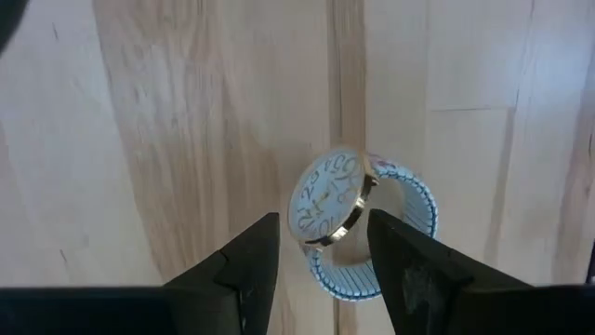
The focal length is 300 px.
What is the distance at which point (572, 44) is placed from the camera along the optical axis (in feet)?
0.454

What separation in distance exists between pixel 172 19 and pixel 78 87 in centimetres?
4.7

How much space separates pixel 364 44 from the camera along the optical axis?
0.421ft

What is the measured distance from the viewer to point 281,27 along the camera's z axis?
12.3 centimetres

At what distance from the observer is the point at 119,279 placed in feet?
0.468

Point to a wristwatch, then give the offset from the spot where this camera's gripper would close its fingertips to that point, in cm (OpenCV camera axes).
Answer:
(332, 201), offset (0.1, -0.8, -0.6)

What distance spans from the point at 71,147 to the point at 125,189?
27 mm

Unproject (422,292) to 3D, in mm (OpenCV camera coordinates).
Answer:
(28, 28, 69)

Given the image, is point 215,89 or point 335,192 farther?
point 215,89

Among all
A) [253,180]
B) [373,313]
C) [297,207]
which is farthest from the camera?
[373,313]

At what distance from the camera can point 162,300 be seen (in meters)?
0.034

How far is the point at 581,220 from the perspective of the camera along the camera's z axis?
16.3cm

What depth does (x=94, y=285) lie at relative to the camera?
0.466ft

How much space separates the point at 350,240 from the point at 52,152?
0.453 ft

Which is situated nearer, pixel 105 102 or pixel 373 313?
pixel 105 102

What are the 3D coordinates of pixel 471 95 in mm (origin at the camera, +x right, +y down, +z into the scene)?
(80, -35, 139)

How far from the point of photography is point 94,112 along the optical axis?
0.123 m

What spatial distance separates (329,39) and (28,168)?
138 mm
